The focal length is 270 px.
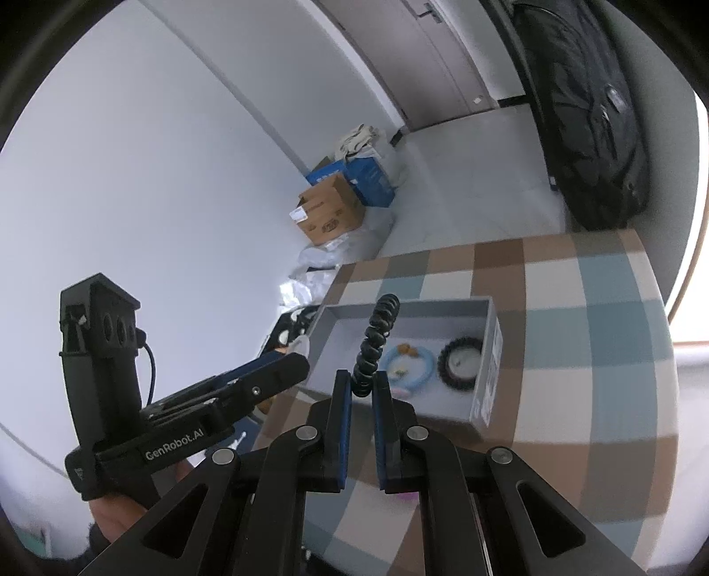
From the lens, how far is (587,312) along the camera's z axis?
0.182 meters

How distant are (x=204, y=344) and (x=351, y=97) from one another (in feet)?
6.270

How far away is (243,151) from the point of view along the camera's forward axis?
0.982 m

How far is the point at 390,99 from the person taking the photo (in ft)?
6.069

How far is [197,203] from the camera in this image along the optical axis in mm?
858

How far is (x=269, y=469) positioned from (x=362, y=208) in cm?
122.8

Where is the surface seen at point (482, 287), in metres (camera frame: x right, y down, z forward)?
(0.128, -0.022, 0.270)

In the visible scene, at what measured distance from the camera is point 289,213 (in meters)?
1.203

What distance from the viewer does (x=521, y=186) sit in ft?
3.041

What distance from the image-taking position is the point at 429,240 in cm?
104.2

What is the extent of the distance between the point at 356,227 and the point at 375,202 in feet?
0.825

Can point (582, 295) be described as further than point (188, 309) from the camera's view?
No

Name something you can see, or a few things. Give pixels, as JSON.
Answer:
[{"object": "light blue bracelet", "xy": [408, 363]}]

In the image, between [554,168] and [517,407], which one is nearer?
[517,407]

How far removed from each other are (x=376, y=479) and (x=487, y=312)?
0.169 m

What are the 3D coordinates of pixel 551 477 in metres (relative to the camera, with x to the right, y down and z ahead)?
(0.133, 0.119, 0.130)

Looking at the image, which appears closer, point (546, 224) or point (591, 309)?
point (591, 309)

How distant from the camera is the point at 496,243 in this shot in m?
0.294
